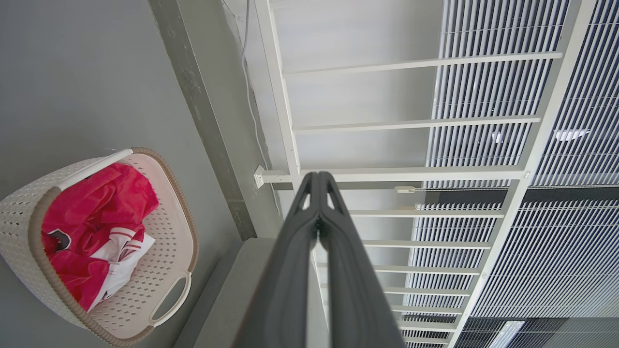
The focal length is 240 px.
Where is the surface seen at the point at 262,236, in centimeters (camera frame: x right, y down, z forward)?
(-20.1, 30.5, 101.0)

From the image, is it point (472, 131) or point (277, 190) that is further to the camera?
point (277, 190)

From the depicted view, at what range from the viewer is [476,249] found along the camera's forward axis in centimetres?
100.5

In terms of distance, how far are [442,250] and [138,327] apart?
1.12m

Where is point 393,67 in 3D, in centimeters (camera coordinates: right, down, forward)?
(24.0, -27.8, 66.6)

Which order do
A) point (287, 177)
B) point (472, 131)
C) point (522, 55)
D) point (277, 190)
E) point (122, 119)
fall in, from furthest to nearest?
point (277, 190) > point (287, 177) > point (472, 131) > point (522, 55) > point (122, 119)

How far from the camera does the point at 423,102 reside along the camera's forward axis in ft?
3.09

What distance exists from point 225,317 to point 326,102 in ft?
2.72

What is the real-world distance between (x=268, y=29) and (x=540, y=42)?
2.405 feet

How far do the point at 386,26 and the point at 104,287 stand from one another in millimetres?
1034

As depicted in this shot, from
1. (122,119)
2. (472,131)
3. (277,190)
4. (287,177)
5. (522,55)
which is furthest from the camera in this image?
(277,190)

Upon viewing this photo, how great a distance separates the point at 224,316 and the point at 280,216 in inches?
28.06

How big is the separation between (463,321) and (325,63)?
4.682ft

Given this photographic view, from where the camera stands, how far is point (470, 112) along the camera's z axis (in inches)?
28.28

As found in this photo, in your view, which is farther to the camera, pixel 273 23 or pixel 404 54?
pixel 404 54

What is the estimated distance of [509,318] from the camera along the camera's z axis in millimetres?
1284

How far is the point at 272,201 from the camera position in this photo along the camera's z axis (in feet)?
3.79

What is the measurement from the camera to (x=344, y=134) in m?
1.05

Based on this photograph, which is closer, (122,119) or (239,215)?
(122,119)

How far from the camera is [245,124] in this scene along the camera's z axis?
89.1 centimetres

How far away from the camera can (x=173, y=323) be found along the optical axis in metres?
0.58

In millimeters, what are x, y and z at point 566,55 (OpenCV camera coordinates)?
(672, -288, 572)

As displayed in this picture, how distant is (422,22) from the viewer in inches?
31.65
